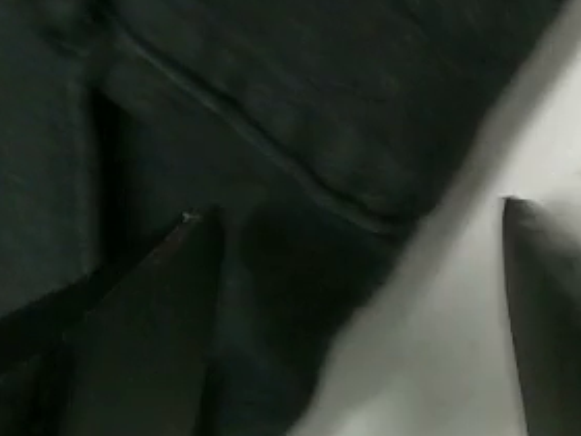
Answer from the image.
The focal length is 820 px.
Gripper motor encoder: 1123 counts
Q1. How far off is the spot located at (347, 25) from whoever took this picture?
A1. Roughly 6.2 inches.

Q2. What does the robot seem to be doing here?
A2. It seems to be handling a piece of clothing or other fabric.

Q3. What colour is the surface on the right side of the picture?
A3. It is a pale greyish white.

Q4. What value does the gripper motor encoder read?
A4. 1123 counts

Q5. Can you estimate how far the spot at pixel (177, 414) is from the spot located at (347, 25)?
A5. Roughly 3.0 inches.

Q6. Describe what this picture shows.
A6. A blurry close-up shows dark fabric with raised seams beside a pale surface, with dark gripper fingers reaching in from the lower left and right edges.

